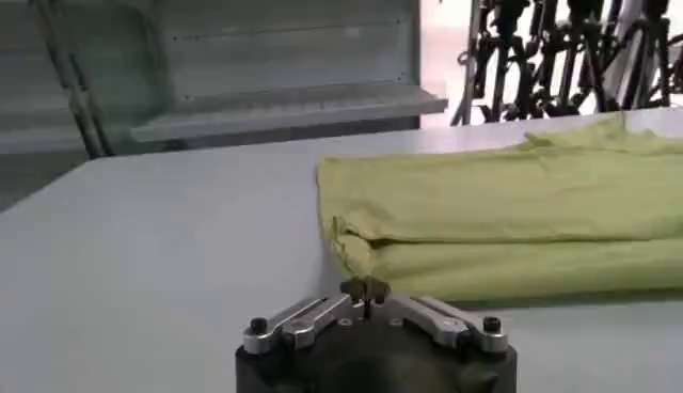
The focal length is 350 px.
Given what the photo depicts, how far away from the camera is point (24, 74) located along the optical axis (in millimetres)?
1200

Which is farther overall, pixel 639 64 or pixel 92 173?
pixel 639 64

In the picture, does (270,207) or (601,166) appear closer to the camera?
(270,207)

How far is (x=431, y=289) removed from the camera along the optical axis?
231mm

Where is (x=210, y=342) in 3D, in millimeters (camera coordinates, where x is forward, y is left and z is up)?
(204, 77, -82)

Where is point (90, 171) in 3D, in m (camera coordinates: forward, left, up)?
(0.491, 0.355, 0.041)

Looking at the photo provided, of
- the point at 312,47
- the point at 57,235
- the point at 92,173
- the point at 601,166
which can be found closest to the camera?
the point at 57,235

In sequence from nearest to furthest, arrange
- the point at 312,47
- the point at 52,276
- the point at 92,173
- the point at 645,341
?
the point at 645,341 → the point at 52,276 → the point at 92,173 → the point at 312,47

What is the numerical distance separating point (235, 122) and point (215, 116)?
0.098 meters

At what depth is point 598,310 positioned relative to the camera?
208mm

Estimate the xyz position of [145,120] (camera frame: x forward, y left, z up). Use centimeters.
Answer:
(109.3, 61.5, 25.2)

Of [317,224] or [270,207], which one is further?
[270,207]

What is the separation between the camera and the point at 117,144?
925 mm

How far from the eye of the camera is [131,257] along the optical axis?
28.8 cm

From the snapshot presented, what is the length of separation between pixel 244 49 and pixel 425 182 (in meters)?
1.096

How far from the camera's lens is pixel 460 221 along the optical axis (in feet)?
1.000

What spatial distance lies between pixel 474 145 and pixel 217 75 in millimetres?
1081

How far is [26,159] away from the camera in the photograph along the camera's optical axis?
129.0cm

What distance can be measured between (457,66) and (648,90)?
0.661 metres

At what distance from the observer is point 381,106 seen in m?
1.028

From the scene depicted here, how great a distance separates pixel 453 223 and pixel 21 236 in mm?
400

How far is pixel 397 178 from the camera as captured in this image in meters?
0.395

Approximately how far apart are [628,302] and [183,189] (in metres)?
0.418
